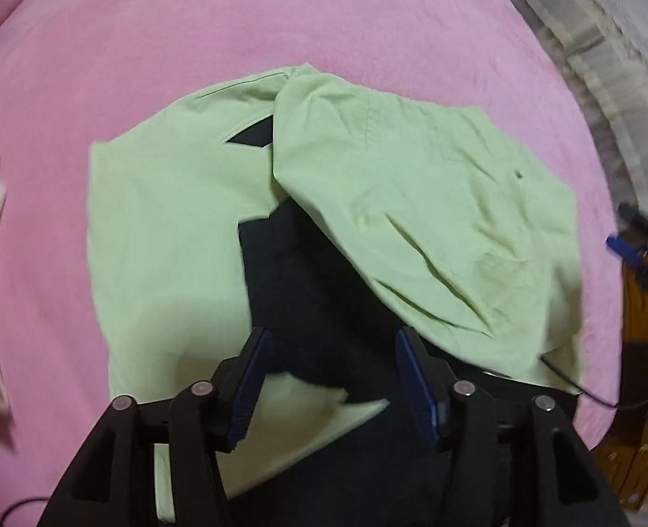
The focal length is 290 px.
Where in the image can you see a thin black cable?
[590, 394]

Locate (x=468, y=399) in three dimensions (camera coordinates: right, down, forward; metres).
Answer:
(0.041, 0.039, 0.068)

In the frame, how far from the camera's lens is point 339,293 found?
0.20 metres

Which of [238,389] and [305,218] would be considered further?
[305,218]

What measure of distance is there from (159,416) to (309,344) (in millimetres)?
125

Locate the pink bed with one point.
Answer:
[155, 43]

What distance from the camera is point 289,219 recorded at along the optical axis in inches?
7.74

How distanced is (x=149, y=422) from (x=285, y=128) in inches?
7.88

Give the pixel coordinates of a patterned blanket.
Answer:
[623,76]

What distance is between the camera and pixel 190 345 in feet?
0.55

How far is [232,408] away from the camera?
0.241 ft

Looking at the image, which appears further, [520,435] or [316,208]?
[316,208]

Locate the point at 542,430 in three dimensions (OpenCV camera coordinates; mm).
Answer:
(59, 46, 51)

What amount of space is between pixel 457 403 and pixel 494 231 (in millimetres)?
223

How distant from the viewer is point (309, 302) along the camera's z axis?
7.52 inches

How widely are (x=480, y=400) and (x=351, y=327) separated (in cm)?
12.9

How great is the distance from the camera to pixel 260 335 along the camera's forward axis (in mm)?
114

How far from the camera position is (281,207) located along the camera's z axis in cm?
19.7

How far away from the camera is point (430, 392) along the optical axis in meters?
0.08
